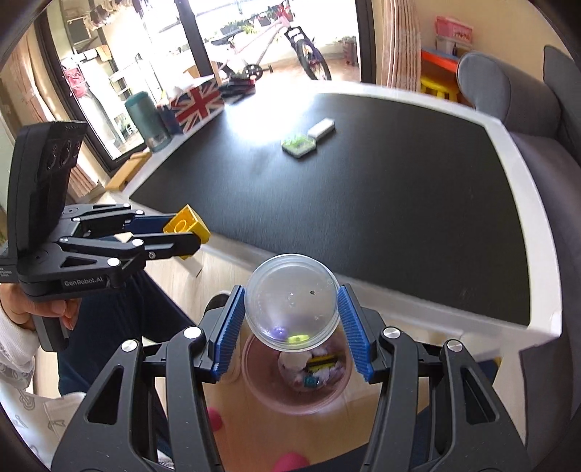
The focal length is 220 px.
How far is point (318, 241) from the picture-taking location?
226 millimetres

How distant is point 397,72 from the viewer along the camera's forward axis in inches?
38.05

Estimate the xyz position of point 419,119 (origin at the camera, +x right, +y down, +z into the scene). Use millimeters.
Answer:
(252, -228, 341)

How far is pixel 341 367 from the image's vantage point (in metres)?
0.49

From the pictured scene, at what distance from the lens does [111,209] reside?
161 mm

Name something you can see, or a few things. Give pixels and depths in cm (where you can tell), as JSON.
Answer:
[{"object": "green canister", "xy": [147, 120], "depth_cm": 38.7}, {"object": "clear plastic cup", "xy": [292, 301]}]

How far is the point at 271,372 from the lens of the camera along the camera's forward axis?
506 millimetres

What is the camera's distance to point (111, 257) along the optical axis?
107 millimetres

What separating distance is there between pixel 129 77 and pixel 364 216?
11.510ft

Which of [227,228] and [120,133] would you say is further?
[120,133]

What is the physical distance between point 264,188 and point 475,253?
10.62 inches

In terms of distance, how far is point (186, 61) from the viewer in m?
2.01

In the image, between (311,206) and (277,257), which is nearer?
(277,257)

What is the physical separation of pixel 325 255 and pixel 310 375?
44.5cm

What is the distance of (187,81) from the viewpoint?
0.45 m

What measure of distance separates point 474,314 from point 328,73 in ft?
6.60

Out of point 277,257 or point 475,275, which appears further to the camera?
point 475,275

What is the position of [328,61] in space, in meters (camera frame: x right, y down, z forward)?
(0.496, -2.246, 2.195)
